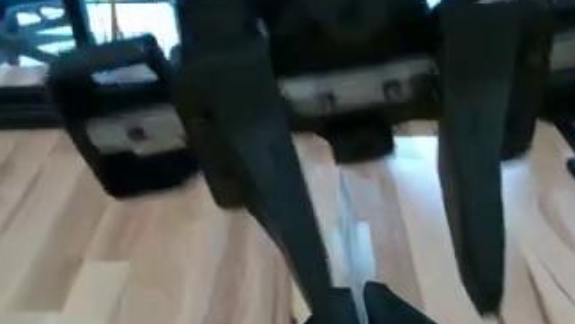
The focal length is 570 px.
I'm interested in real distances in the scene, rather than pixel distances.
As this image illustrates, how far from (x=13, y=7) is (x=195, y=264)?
7.235 feet

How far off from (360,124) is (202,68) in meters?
0.061

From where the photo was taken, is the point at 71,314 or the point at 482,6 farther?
the point at 71,314

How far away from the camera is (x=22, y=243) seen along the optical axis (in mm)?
476

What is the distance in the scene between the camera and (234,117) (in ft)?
0.511

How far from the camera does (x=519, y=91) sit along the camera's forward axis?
165 mm

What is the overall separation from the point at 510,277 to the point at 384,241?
10.0cm

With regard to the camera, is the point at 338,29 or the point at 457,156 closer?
the point at 457,156

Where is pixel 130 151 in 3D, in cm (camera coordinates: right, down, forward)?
(-5.3, -0.3, 19.6)

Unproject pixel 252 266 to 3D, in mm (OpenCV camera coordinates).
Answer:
(-28, 82, 444)

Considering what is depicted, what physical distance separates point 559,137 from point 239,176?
1.721ft

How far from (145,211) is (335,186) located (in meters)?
0.173

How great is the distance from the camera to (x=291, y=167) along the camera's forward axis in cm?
14.4

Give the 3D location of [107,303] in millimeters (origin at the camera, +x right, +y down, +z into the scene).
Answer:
(-133, 105, 415)

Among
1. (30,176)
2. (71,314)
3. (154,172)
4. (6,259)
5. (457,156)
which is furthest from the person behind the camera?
(30,176)

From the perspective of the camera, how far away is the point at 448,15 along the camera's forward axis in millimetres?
152

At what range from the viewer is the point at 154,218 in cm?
50.2

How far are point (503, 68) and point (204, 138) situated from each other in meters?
0.084

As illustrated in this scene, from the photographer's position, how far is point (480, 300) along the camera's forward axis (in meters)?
0.121

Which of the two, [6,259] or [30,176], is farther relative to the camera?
[30,176]

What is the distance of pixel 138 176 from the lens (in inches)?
7.96

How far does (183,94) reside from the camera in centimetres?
16.1

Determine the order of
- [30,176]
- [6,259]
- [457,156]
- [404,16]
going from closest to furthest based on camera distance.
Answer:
1. [457,156]
2. [404,16]
3. [6,259]
4. [30,176]
